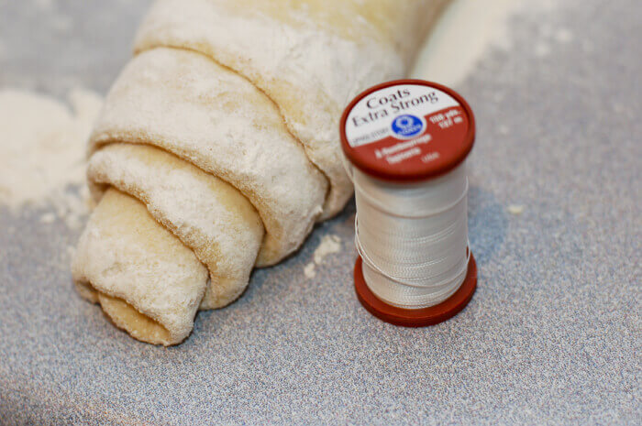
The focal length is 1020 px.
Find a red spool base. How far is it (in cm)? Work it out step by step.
Location: (416, 313)
Edge pixels: (361, 303), (471, 298)
Span in pixels = sqrt((471 - 361)^2 + (303 - 298)^2) = 110 px
Physical span ≈ 2.9 cm
Depth = focal length * physical span / span in pixels = 1020 * 2.9 / 110 = 26.9 cm
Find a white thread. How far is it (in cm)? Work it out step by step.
Location: (412, 237)
Edge pixels: (404, 184), (423, 307)
Span in pixels = sqrt((423 - 404)^2 + (307 - 184)^2) = 124 px
Physical span ≈ 3.1 cm
Depth = focal length * physical span / span in pixels = 1020 * 3.1 / 124 = 25.5 cm
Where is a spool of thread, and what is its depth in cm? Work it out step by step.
Location: (410, 201)
Edge pixels: (404, 80), (417, 325)
Span in pixels = sqrt((417 - 404)^2 + (325 - 80)^2) = 245 px
Physical span ≈ 6.0 cm
Depth = focal length * physical span / span in pixels = 1020 * 6.0 / 245 = 25.0 cm
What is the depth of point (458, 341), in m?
0.27
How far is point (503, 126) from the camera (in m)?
0.32
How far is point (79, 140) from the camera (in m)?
0.33
